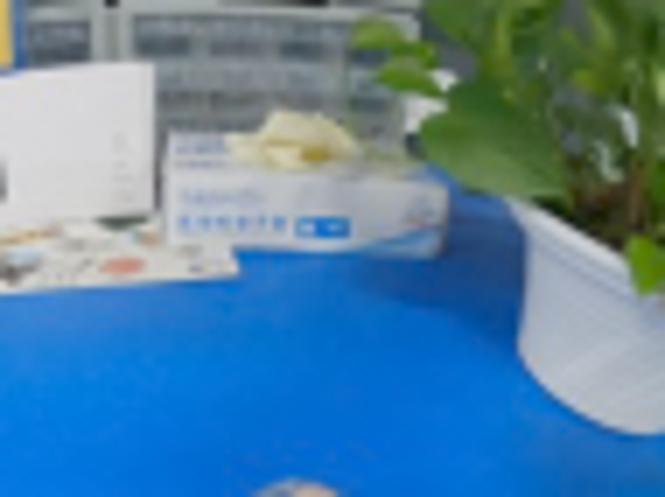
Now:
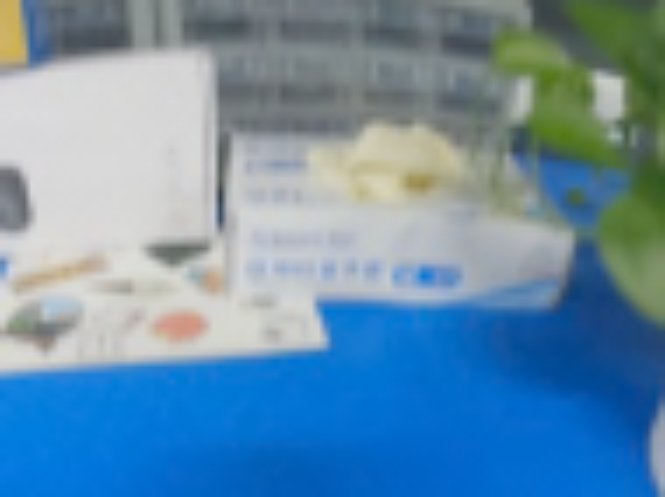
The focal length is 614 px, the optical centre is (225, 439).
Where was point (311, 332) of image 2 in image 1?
[228, 268]
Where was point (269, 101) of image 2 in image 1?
[202, 106]
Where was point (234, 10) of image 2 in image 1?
[175, 32]
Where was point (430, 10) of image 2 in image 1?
[333, 29]
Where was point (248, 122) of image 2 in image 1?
[184, 123]
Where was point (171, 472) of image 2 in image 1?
[112, 352]
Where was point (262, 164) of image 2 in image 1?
[191, 147]
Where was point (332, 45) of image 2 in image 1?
[253, 60]
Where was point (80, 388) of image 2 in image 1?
[41, 306]
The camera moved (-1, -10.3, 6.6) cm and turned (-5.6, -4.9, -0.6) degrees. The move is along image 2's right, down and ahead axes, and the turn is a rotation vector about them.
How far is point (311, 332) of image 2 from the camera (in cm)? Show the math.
Same point in image 1: (228, 268)
Lens distortion: small
Without the rotation = (228, 268) rotated by (5.6, 4.9, 0.6) degrees = (284, 201)
Parallax in y = 201 - 332 = -131 px
Pixels from centre = 201 - 439 = -238 px
Depth = (focal length * move down - pixels from centre * move ahead) / parallax = (614 * (-10.3) - (-238) * 6.6) / (-131) = (-6324.2 - (-1570.8)) / (-131) = -4753.4 / (-131) = 36.3 cm
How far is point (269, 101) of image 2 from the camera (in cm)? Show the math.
Same point in image 1: (202, 106)
Lens distortion: too large to triangulate
Estimated depth: about 41.8 cm
